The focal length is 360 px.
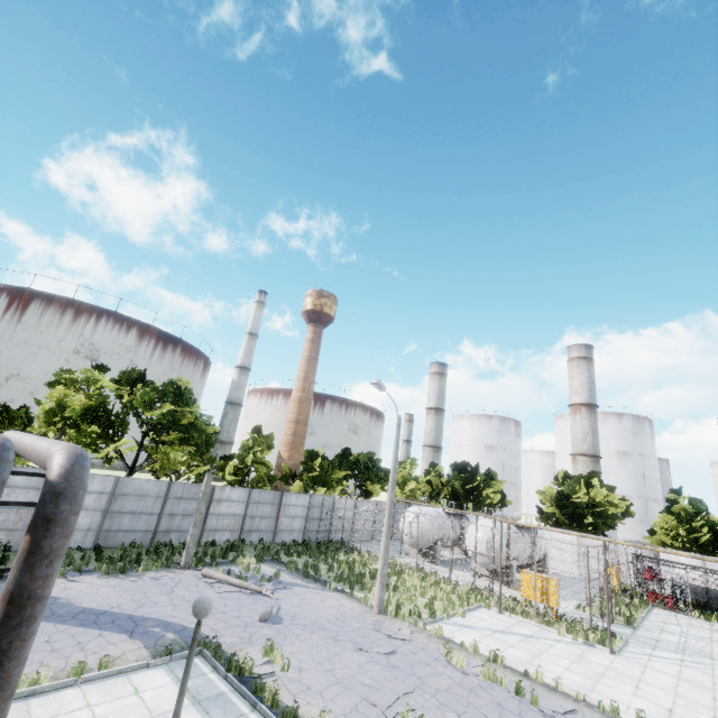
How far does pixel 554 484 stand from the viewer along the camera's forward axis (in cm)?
4053

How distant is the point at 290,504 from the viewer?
28.4m

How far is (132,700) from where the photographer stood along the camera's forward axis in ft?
27.2

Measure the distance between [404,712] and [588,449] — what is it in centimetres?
8157

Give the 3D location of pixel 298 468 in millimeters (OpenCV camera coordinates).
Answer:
(-11431, 20833, 68375)

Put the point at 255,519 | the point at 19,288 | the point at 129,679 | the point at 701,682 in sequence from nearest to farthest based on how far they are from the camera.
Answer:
the point at 129,679
the point at 701,682
the point at 255,519
the point at 19,288

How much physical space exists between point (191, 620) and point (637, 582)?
106 feet

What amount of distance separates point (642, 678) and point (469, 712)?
8985 mm

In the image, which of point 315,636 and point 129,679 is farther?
point 315,636

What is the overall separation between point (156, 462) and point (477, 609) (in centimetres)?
2055

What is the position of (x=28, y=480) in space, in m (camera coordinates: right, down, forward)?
(-16.12, 5.94, 17.52)

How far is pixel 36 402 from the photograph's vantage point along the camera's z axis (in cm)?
2558

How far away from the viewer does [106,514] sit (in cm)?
1959

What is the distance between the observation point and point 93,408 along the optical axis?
20562 millimetres

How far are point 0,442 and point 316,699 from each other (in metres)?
9.57

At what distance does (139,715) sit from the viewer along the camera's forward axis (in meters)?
7.86

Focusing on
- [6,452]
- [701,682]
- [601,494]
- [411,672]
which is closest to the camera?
[6,452]

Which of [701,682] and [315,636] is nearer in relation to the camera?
[315,636]

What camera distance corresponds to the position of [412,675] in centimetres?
1123

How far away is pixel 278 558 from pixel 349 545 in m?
9.25

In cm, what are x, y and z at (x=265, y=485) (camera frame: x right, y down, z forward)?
(-778, 1049, 2983)

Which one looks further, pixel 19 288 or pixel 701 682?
pixel 19 288

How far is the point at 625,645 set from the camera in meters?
16.8
